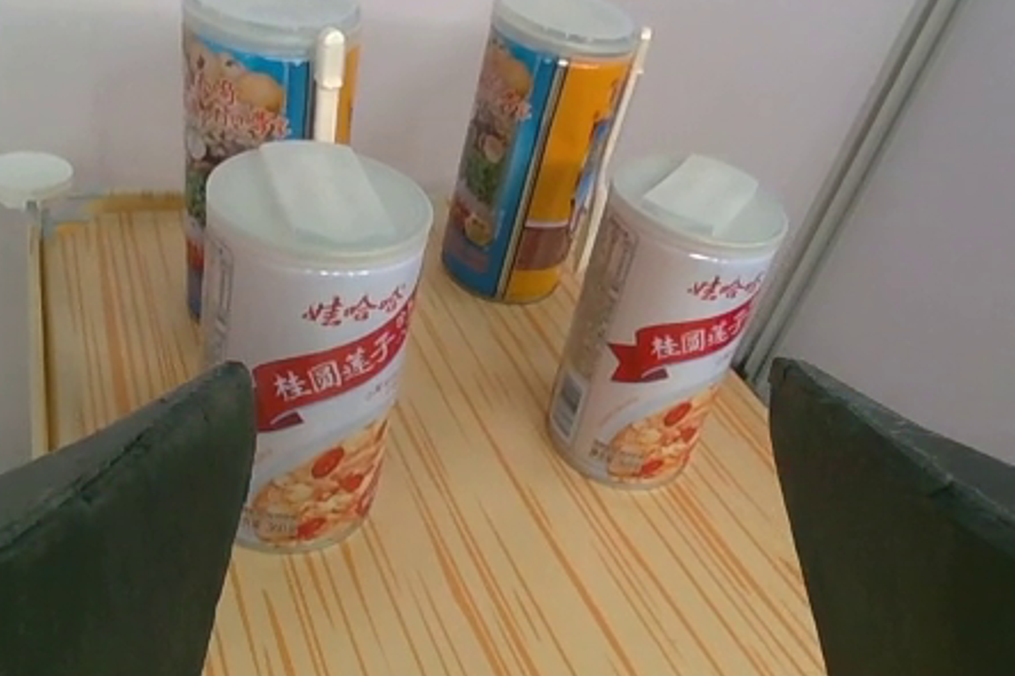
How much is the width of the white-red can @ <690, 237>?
0.061 metres

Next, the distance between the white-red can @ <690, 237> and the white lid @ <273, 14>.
0.167 metres

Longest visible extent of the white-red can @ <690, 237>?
0.135 metres

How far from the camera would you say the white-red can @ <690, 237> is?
0.304 metres

